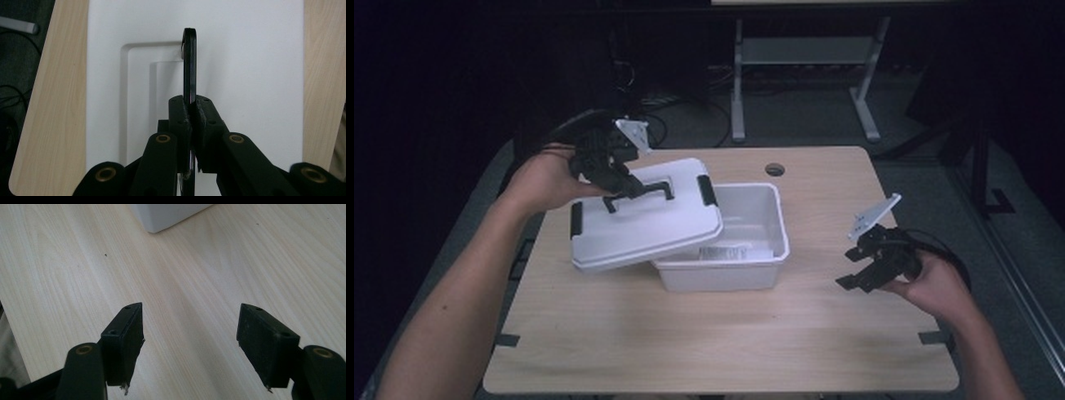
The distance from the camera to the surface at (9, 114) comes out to 1.195m.
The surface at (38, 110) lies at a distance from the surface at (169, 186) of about 0.453m.
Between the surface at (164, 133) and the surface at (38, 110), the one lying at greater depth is the surface at (38, 110).
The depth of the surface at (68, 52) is 0.386m.
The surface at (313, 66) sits 0.305m from the camera.
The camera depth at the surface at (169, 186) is 0.050m.
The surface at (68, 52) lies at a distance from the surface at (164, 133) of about 0.399m.
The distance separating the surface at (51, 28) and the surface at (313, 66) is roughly 0.536m.
